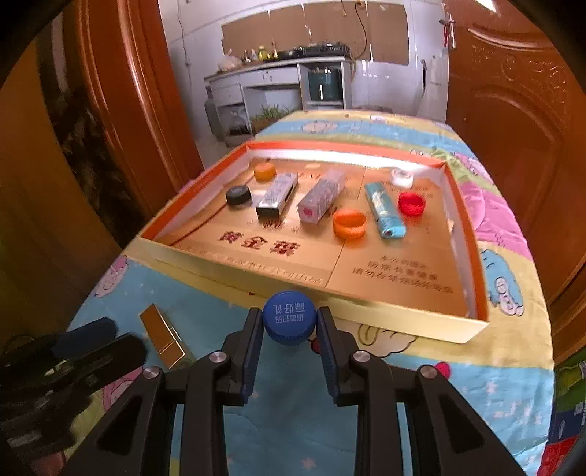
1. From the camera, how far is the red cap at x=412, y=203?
Looks like 8.3 in.
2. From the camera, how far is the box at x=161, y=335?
Looks like 5.4 in.
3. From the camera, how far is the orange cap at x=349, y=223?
Looks like 7.8 in.
